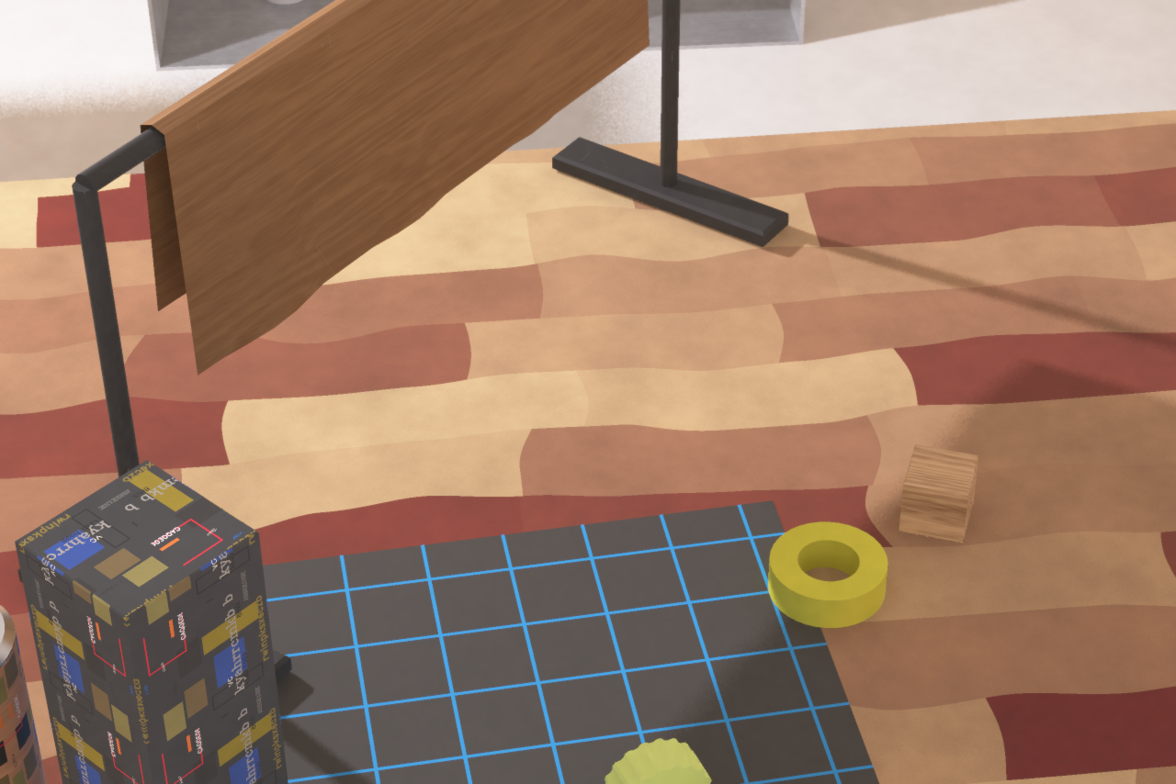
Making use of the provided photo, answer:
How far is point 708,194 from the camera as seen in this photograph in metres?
1.567

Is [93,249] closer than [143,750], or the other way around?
[143,750]

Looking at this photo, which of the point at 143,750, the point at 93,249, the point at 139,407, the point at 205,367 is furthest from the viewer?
the point at 139,407

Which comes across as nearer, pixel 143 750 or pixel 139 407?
pixel 143 750

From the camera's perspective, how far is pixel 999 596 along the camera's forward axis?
1289 millimetres

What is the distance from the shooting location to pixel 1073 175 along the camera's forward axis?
5.258 feet

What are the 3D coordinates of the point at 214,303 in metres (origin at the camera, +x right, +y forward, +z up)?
(-0.181, 1.205, 0.043)

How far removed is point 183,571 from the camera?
0.993 m

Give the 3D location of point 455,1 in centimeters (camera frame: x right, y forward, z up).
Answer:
(-6.9, 128.8, 20.2)

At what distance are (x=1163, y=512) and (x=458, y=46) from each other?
45.2cm

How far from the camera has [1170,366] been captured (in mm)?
1442

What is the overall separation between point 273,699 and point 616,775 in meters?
0.171

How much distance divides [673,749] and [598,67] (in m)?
0.451

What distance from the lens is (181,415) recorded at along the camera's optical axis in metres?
1.413

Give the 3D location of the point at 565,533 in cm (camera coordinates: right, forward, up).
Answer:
(-1.2, 133.0, -7.6)

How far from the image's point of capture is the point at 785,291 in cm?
150.4

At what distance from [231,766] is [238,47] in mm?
2202

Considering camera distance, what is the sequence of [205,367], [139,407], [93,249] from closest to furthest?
[93,249]
[205,367]
[139,407]

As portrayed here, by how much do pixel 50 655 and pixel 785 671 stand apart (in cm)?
38.5

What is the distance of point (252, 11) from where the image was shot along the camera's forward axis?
323.7cm

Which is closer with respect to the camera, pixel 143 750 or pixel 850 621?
pixel 143 750

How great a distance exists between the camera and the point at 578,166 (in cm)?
159.6

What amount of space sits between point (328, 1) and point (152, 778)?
7.658 ft
